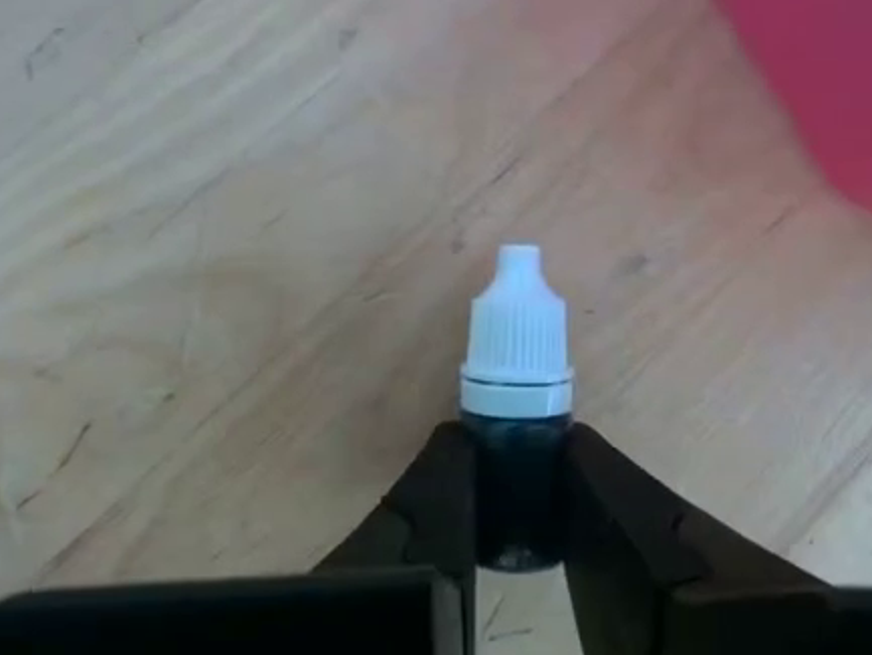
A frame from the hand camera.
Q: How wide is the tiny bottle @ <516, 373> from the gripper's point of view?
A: roughly 1.6 cm
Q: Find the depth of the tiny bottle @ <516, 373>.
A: That's 9.6 cm.
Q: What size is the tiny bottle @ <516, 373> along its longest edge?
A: Looks like 4.9 cm.
